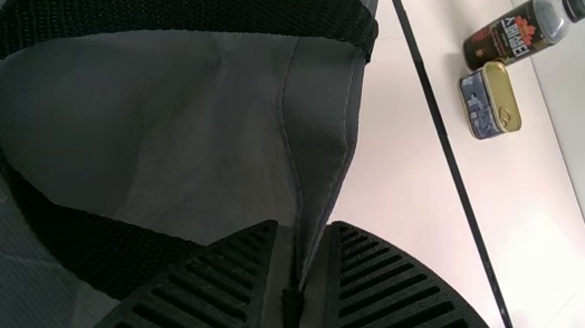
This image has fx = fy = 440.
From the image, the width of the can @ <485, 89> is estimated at 6.6 cm.
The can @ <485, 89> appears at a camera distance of 58.2 cm.
